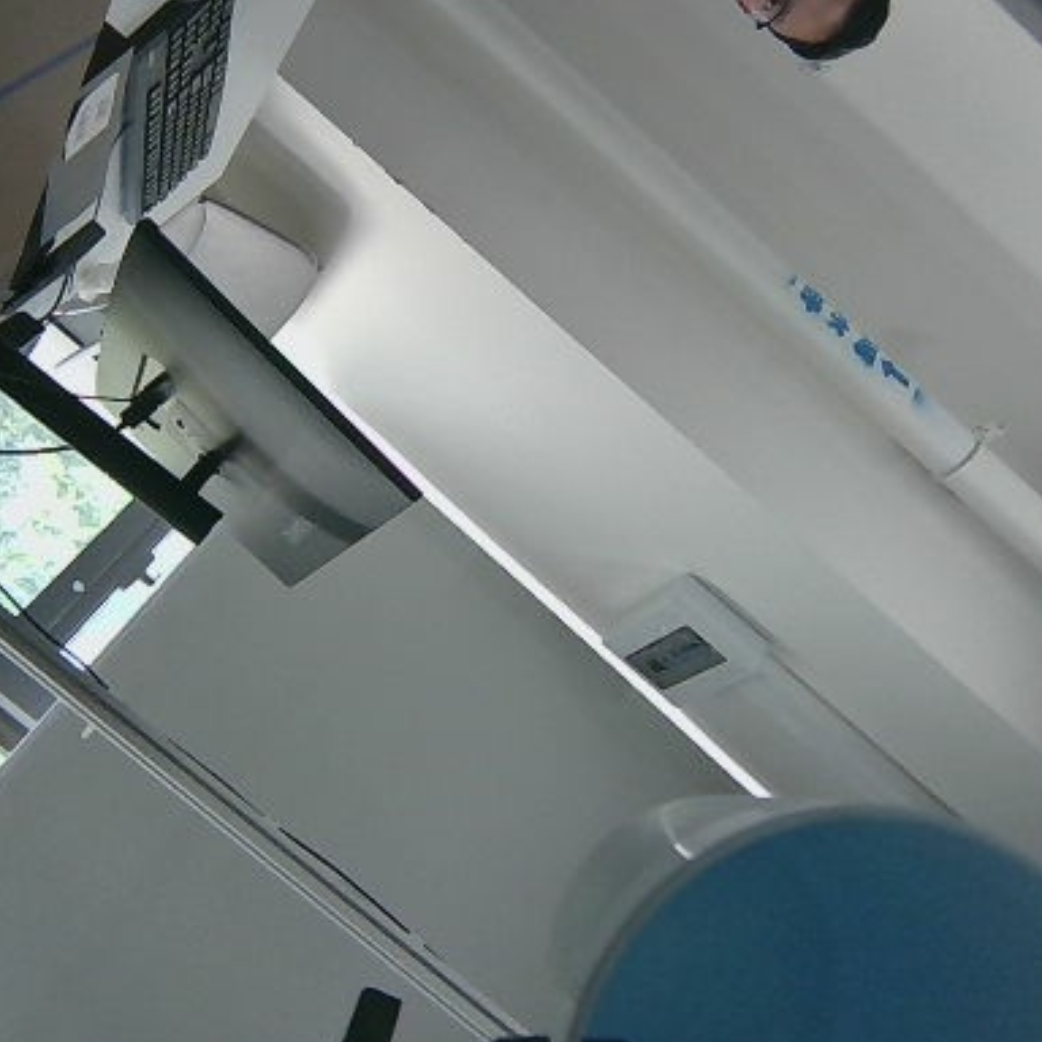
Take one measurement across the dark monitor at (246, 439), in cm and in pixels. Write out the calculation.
Physical size ≈ 31.1 cm
Edge pixels: (109, 302), (351, 544)
Size in the image = sqrt((351 - 109)^2 + (544 - 302)^2) = 342 px
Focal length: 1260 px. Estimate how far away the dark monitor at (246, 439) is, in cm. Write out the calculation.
Distance from the camera = focal length * physical size / size in the image = 1260 * 31.1 / 342 = 114.6 cm
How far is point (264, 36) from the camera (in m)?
1.450
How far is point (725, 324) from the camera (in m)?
2.563
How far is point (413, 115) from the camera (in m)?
2.438
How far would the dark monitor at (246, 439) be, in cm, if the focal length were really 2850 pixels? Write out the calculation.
Distance from the camera = focal length * physical size / size in the image = 2850 * 31.1 / 342 = 259.2 cm
